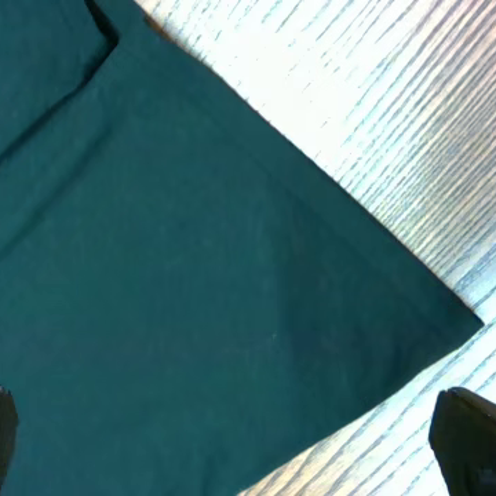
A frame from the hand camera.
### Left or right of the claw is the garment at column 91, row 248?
Left

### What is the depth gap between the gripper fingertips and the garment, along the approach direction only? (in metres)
0.184m

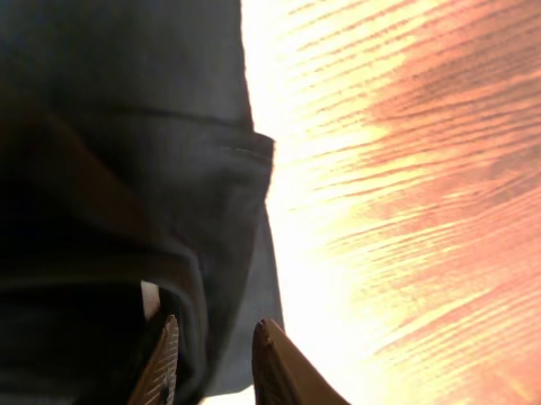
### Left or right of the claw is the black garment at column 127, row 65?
Left

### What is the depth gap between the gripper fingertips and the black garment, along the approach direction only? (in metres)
0.119m

